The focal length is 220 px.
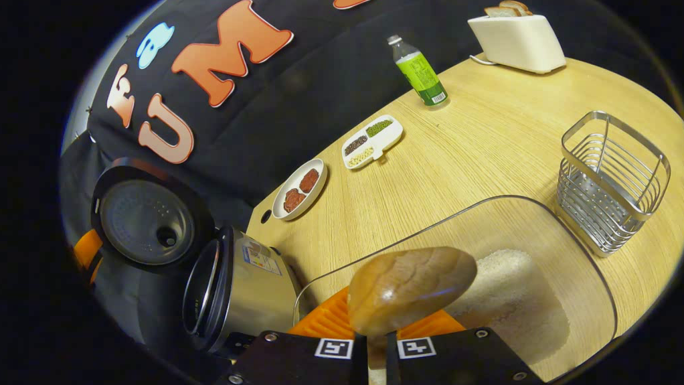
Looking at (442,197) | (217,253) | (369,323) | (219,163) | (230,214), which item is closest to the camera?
(369,323)

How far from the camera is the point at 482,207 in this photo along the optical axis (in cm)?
21.0

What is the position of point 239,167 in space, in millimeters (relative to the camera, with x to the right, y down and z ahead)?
(-408, -108, 770)

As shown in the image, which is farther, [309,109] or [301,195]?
[309,109]

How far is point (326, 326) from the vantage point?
84 millimetres

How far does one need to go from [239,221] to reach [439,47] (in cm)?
124.7

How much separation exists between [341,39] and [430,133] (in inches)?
17.63

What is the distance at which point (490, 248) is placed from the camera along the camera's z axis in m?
0.174

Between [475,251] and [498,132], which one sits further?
[498,132]

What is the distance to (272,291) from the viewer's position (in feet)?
0.748

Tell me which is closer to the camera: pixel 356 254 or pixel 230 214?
pixel 356 254

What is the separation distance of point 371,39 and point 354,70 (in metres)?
0.134

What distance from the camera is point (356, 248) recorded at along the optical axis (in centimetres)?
31.1

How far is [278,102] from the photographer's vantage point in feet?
2.005

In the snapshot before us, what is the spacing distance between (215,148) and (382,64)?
2.231ft

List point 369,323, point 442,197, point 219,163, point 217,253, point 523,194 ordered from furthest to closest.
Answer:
point 219,163 → point 442,197 → point 217,253 → point 523,194 → point 369,323

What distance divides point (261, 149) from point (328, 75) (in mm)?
369

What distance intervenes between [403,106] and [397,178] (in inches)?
12.15

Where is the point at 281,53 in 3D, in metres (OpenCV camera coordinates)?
(-0.203, -0.467, 0.497)

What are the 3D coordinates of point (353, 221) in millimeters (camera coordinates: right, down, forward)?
(19, 56, 356)

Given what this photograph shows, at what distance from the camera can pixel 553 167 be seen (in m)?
0.157

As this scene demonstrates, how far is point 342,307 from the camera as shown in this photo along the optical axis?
0.100 metres

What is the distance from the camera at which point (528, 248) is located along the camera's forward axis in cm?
14.2
